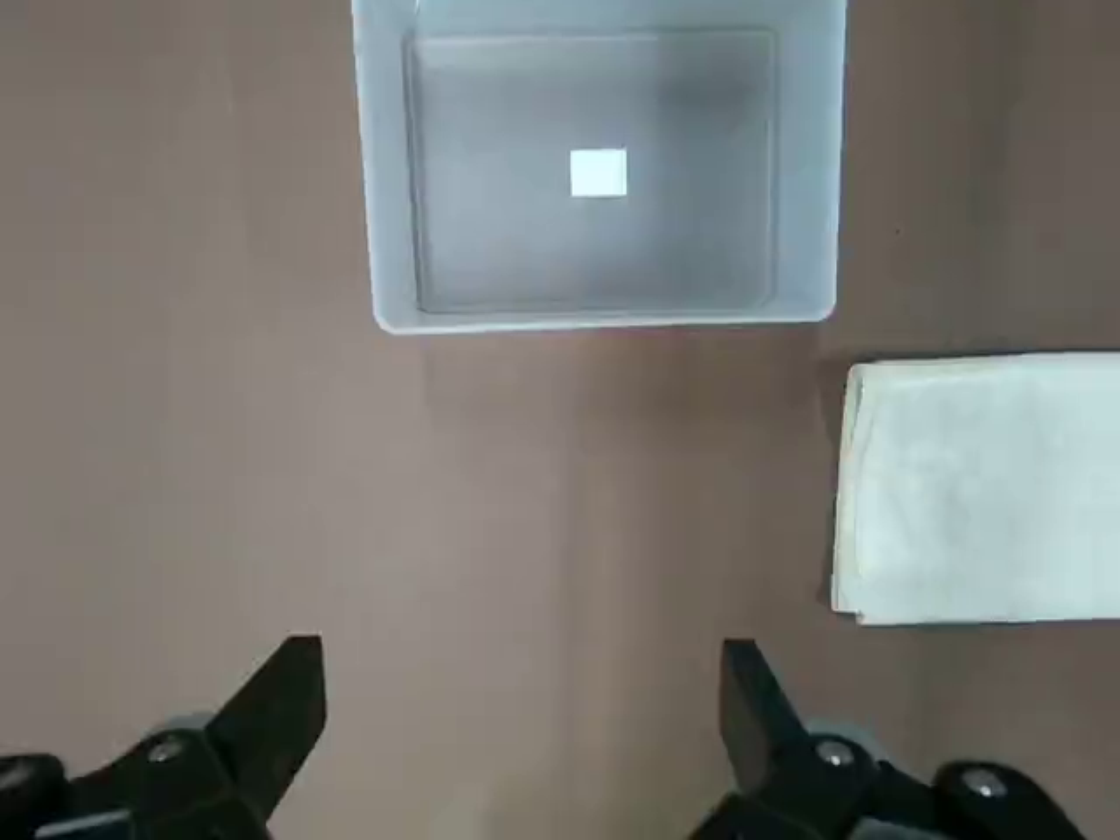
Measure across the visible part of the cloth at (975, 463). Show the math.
Physical span ≈ 23.6 cm
Endpoints: (975, 359), (975, 620)
Apparent span = 620 − 359 = 261 px
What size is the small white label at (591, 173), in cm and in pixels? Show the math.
Physical span ≈ 4.5 cm
Endpoints: (571, 173), (625, 173)
Apparent span = 625 − 571 = 54 px
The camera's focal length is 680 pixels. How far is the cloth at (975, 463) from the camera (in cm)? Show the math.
Distance from the camera = focal length × physical span ÷ apparent span = 680 × 23.6 ÷ 261 = 61.5 cm
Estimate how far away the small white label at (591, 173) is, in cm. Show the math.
Distance from the camera = focal length × physical span ÷ apparent span = 680 × 4.5 ÷ 54 = 56.7 cm
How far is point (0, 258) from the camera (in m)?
0.56
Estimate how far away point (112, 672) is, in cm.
62.1
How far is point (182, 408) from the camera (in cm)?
58.0
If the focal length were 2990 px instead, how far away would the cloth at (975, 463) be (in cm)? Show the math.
Distance from the camera = focal length × physical span ÷ apparent span = 2990 × 23.6 ÷ 261 = 270.4 cm
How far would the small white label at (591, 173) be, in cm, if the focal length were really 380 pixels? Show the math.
Distance from the camera = focal length × physical span ÷ apparent span = 380 × 4.5 ÷ 54 = 31.7 cm
